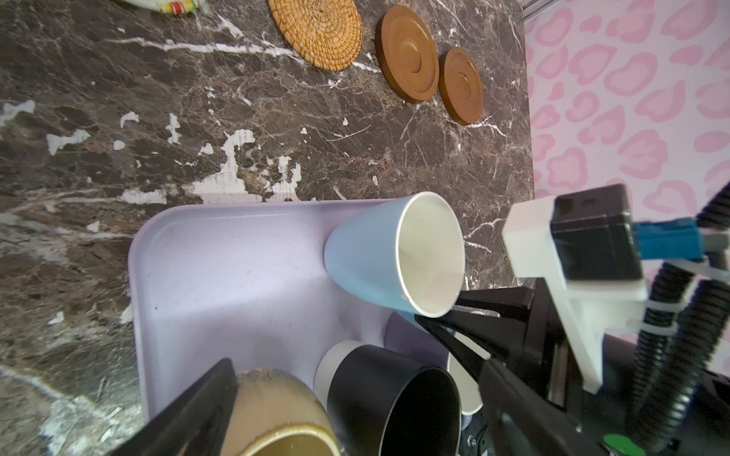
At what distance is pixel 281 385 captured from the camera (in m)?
0.160

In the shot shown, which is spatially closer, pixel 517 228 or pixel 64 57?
pixel 517 228

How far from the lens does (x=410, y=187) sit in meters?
0.333

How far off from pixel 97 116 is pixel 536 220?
261 millimetres

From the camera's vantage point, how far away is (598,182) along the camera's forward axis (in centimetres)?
55.0

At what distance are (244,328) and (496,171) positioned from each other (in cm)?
47.7

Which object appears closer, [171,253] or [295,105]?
[171,253]

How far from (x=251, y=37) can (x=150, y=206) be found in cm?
15.7

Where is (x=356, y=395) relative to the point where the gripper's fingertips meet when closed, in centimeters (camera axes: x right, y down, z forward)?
(0.2, 6.3, 9.0)

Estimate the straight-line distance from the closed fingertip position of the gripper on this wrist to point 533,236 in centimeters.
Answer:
9.8

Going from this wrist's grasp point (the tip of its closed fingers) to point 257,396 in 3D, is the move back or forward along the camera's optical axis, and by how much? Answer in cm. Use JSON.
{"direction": "forward", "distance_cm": 5.3}

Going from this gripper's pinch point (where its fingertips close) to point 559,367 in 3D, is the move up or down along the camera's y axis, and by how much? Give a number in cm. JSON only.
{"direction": "down", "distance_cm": 2.2}

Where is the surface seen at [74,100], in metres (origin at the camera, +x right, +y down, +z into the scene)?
(-0.173, -0.073, 0.157)

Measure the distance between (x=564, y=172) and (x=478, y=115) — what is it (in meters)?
0.335

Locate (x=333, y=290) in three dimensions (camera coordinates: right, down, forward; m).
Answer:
(-0.022, 0.058, 0.255)

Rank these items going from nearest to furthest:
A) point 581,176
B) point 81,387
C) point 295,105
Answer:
point 81,387
point 295,105
point 581,176

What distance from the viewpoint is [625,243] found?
0.328 ft

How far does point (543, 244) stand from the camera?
116mm

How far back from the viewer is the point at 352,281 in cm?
20.8

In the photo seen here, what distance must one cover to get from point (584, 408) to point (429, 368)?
8.4cm

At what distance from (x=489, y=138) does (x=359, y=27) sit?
30.2cm

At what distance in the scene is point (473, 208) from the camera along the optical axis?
0.423m

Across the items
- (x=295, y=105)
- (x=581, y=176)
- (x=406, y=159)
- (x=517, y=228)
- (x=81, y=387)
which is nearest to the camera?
(x=517, y=228)

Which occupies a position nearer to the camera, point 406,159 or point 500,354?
point 500,354

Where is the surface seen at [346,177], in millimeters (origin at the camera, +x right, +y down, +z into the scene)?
(-9, -50, 275)

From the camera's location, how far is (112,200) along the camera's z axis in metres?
0.165

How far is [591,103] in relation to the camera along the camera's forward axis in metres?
0.553
